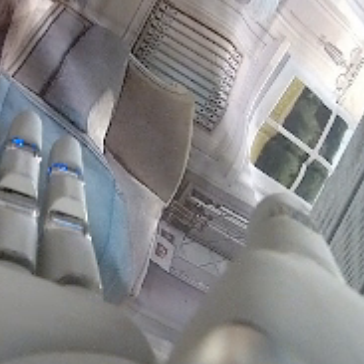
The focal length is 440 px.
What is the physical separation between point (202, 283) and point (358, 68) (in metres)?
0.488

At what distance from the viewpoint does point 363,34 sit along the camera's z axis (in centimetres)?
92.6

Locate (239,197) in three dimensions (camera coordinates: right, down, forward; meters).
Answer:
(0.093, 0.025, 0.845)

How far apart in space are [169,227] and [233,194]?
0.423 ft

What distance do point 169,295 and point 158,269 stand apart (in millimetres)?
49

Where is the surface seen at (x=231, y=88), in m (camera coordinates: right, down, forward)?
(0.077, -0.150, 0.793)

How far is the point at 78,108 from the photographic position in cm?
72.8

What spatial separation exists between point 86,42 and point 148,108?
153 mm

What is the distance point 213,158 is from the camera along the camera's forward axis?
81.1cm

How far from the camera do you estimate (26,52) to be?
0.684 m

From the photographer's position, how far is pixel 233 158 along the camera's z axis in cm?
82.2

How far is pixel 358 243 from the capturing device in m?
1.703

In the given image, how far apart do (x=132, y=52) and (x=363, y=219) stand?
123.1 centimetres

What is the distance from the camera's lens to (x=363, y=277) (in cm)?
164.3

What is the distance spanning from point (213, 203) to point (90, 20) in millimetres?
376

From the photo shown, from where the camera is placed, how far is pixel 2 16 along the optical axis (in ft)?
2.195

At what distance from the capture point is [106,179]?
749 mm

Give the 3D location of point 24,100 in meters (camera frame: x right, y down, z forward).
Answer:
(-0.254, -0.122, 0.669)
